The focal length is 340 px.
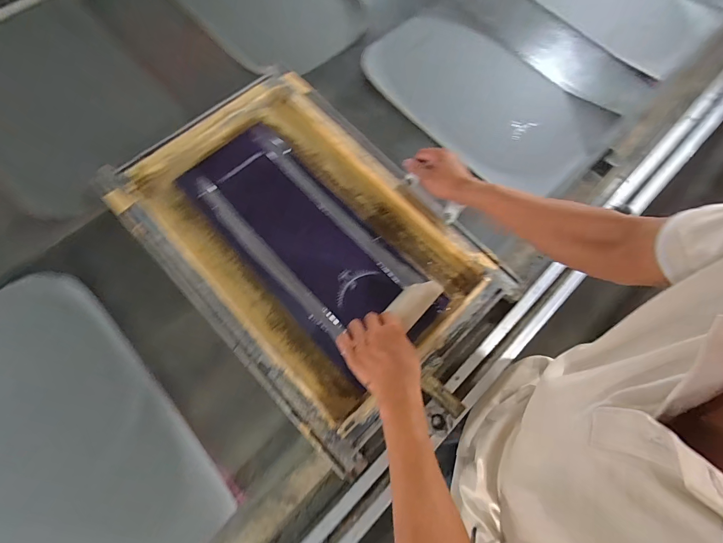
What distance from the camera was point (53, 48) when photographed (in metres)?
0.71

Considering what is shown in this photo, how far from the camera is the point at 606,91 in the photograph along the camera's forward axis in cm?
82.8

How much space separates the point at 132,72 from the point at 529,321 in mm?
976

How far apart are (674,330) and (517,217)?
0.25 meters

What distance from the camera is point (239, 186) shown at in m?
0.64

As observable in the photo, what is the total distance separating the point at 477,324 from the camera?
0.57 metres

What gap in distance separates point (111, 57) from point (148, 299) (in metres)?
0.56

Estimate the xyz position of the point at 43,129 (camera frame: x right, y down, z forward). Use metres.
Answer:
(-0.748, -0.335, 0.799)

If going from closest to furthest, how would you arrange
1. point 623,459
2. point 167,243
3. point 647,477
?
point 647,477
point 623,459
point 167,243

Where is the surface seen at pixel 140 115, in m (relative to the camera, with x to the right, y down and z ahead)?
(-0.536, -0.379, 0.823)

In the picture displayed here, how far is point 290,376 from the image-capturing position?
53.8 cm

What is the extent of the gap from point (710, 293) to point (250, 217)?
0.61 metres

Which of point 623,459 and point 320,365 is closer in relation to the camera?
point 623,459

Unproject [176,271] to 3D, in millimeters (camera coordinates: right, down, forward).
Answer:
(-303, 0, 557)

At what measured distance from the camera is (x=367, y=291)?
0.60 m

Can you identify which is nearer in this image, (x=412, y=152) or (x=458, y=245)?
(x=458, y=245)

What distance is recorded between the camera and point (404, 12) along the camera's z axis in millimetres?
851

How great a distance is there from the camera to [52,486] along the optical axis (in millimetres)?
493

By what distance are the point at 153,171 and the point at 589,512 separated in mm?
738

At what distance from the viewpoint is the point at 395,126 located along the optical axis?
0.75m

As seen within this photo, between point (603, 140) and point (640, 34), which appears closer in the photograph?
point (603, 140)

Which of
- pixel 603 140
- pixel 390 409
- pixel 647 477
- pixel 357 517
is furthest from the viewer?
pixel 603 140

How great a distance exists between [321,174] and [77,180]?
0.70 meters
